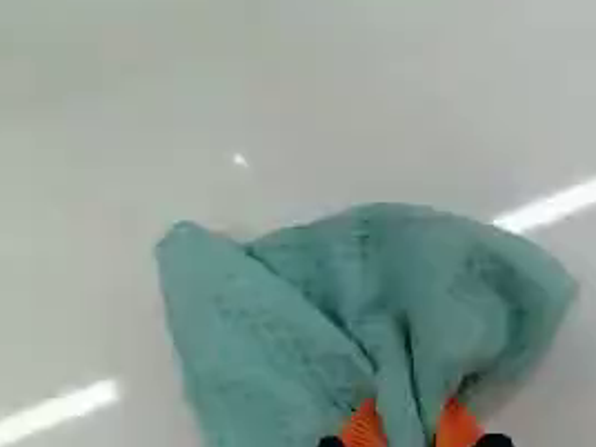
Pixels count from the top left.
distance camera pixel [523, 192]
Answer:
approx. 22.8 cm
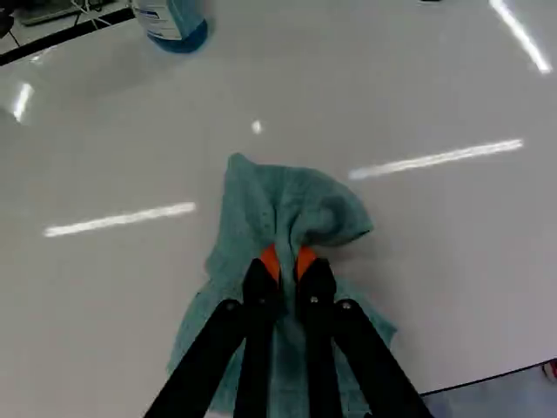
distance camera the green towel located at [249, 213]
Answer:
approx. 19.3 cm
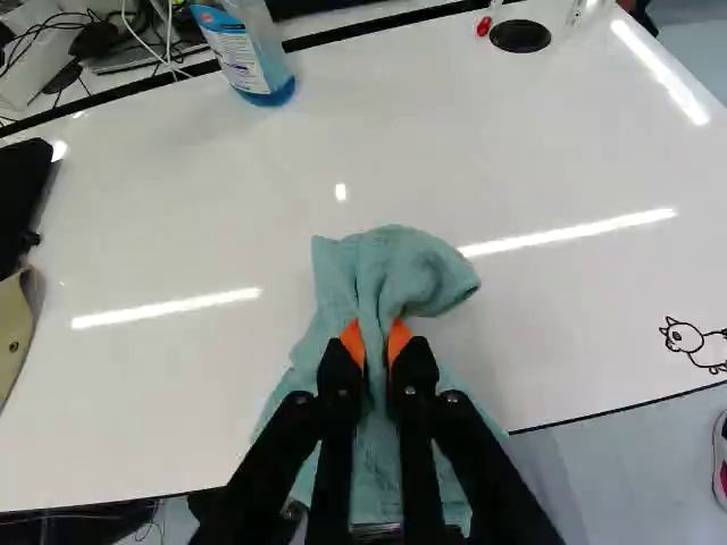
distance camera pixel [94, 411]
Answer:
approx. 25.3 cm
